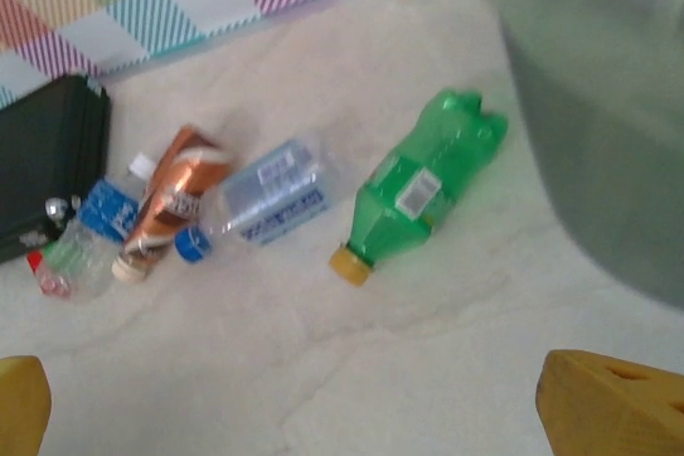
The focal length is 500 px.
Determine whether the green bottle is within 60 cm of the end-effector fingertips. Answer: yes
